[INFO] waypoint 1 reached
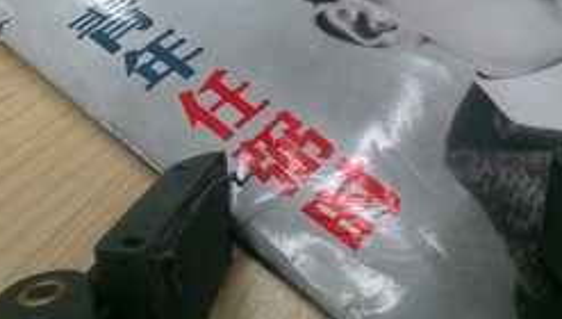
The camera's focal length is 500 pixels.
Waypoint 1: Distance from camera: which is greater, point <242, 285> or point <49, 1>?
Point <49, 1>.

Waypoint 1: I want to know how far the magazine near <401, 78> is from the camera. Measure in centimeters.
12.3 cm.

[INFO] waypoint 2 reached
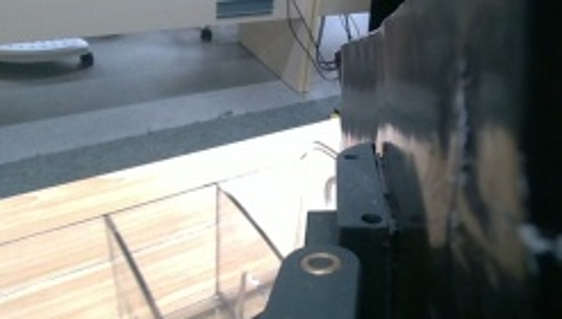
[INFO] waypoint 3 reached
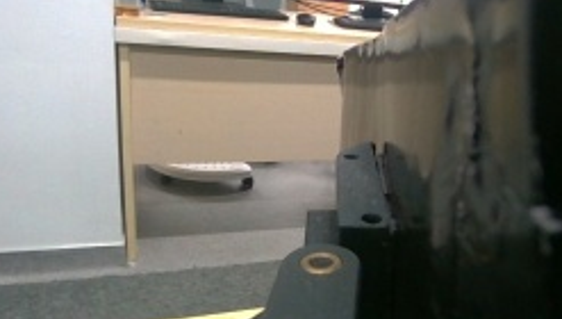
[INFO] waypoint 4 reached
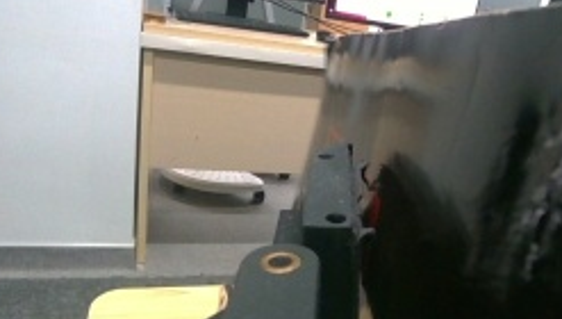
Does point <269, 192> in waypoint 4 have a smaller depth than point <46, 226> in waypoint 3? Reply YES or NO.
NO.

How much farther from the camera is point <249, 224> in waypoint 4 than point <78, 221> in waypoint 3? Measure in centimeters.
42.2 cm.

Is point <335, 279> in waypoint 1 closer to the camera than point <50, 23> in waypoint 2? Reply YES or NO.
YES.

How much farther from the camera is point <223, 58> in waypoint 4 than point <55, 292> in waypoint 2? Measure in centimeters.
101.7 cm.

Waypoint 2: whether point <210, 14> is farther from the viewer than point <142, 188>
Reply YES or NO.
YES.

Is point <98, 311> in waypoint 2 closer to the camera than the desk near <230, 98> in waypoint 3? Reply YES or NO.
YES.

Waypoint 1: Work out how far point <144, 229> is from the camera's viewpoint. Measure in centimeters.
6.9 cm.

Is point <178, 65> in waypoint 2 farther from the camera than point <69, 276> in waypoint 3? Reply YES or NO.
YES.

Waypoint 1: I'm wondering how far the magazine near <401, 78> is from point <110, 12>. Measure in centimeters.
7.9 cm.

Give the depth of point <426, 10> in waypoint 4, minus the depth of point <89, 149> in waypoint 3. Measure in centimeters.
38.1 cm.

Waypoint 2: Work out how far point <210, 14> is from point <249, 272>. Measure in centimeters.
143.5 cm.

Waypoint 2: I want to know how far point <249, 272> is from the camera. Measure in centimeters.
37.1 cm.

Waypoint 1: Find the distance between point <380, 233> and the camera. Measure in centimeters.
10.3 cm.

